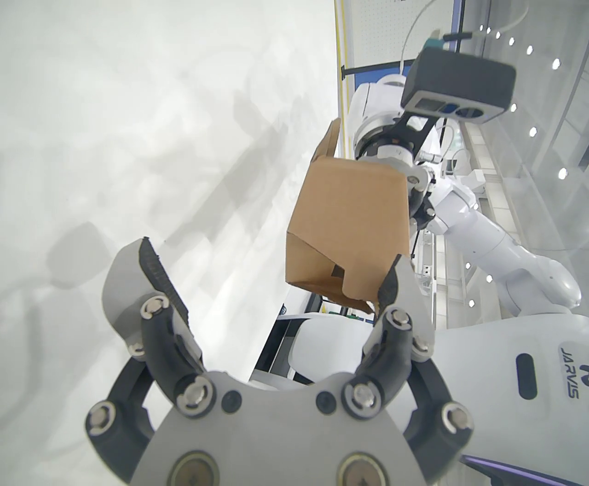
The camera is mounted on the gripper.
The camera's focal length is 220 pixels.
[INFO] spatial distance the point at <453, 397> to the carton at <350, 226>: 41 cm
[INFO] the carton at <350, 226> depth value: 15 cm
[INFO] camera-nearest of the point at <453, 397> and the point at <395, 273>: the point at <395, 273>
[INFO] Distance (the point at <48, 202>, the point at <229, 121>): 17 cm
